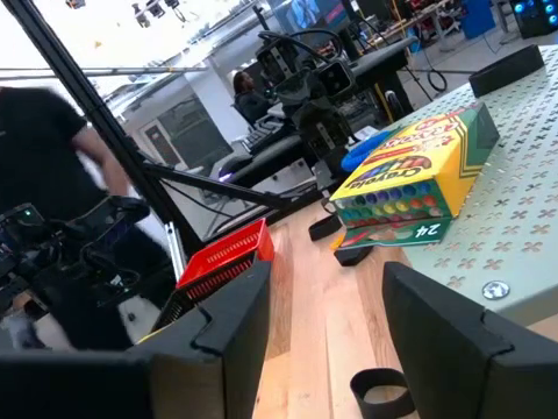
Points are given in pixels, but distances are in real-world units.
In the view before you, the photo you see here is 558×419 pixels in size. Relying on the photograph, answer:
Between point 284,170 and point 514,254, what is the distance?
3.517 feet

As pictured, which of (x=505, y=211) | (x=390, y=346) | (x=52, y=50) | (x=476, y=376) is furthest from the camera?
(x=52, y=50)

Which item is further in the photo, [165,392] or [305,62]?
[305,62]

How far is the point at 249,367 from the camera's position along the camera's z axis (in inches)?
3.09

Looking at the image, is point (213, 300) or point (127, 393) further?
point (213, 300)

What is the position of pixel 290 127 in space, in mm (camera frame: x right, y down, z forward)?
(38, -271, 1251)

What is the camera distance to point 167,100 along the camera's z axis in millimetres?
4079

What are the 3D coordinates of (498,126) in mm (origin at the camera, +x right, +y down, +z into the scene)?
(155, -59, 260)

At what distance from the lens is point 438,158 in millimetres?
205

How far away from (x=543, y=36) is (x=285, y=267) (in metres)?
5.133

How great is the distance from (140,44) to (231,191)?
12.000 feet

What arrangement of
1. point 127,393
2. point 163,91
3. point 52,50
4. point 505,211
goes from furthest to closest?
point 163,91, point 52,50, point 505,211, point 127,393

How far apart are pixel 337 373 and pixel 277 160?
0.869m

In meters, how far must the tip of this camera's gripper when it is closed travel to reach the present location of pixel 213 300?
0.041

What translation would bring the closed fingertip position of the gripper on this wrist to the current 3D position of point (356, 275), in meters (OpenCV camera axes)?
(0.079, 0.060, 0.344)

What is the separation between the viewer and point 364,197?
0.746ft

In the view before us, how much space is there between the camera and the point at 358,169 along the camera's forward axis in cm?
26.7

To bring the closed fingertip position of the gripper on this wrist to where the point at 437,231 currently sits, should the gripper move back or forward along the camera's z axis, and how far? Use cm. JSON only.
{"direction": "forward", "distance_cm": 8.3}

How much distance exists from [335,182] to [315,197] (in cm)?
5.3

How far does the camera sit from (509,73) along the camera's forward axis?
1.043 feet

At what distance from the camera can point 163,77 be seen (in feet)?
13.055

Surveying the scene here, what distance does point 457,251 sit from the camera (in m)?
0.168

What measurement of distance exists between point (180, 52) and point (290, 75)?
3.858m

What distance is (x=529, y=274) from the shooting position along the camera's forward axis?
0.448 feet

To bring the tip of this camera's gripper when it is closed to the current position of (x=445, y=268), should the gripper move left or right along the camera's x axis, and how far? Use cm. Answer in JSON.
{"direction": "right", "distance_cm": 5.9}

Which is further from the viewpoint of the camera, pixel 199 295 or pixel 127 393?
pixel 199 295

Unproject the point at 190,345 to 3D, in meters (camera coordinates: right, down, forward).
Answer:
(-0.014, 0.022, 0.061)
